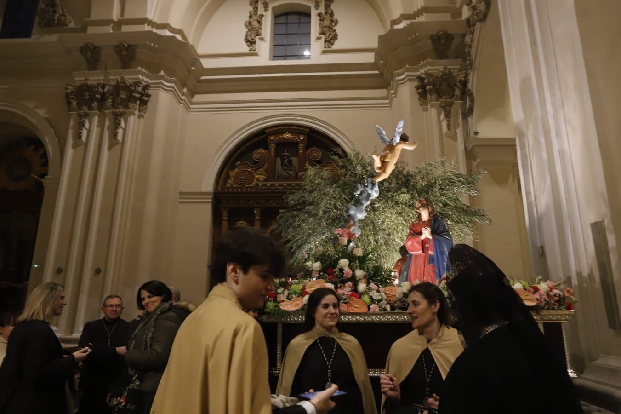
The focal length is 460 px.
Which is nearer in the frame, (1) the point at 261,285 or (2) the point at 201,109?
(1) the point at 261,285

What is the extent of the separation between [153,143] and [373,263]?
5772 millimetres

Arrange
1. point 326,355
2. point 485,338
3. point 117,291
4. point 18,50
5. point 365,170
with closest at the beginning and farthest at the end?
1. point 485,338
2. point 326,355
3. point 365,170
4. point 117,291
5. point 18,50

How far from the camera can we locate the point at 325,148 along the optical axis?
1009cm

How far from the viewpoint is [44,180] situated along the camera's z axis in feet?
30.7

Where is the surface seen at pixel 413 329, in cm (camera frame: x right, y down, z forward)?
(82, 97, 363)

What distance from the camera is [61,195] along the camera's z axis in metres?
8.70

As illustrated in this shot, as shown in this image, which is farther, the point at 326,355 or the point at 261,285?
the point at 326,355

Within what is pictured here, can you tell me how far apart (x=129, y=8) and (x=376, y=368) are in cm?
906

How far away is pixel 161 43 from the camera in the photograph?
9.13 meters

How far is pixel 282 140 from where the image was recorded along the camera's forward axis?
32.9ft

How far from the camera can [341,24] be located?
10757 millimetres

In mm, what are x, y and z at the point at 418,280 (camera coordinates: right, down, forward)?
(1113, 755, 4693)

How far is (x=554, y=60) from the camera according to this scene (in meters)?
3.44

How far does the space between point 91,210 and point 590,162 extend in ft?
26.6

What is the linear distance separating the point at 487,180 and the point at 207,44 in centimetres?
710

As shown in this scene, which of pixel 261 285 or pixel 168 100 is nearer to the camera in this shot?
pixel 261 285

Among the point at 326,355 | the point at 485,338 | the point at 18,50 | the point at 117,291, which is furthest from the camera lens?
the point at 18,50

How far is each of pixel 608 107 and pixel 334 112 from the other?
7.31 m

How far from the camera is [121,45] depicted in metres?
9.13

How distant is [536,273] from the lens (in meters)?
3.77

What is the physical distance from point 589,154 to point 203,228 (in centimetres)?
750

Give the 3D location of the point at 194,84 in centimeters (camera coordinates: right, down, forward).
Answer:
(-258, -272, 1019)
